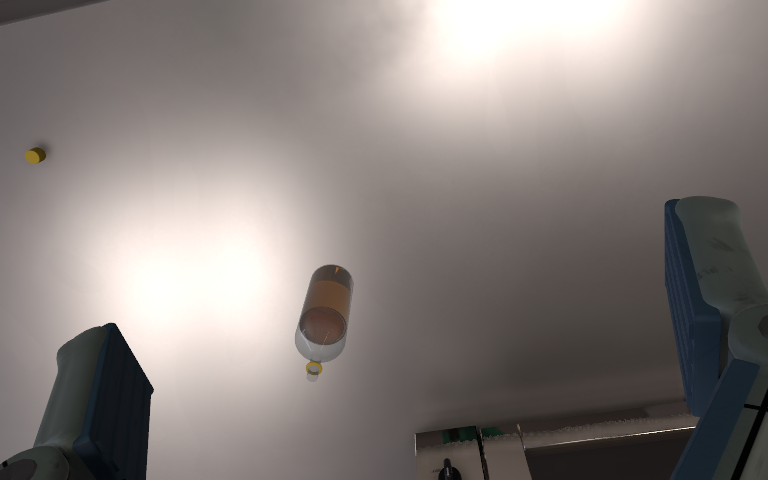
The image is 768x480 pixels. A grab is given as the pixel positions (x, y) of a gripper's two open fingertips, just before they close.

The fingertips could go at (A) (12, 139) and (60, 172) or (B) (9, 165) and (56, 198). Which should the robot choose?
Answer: A

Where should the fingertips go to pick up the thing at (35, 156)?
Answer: [[27, 140], [48, 168]]

